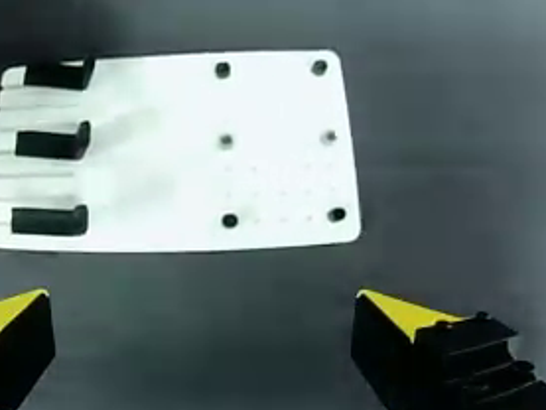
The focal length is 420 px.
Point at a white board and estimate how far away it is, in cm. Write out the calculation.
Position in the image: (204, 162)
Opposite edges: (167, 57), (175, 250)
Size in the image = sqrt((175 - 167)**2 + (250 - 57)**2) = 193 px
True size ~ 15.6 cm
Distance = focal length * true size / size in the image = 420 * 15.6 / 193 = 33.9 cm
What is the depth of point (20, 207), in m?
0.284
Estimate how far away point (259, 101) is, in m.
0.330
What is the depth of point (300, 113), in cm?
32.7
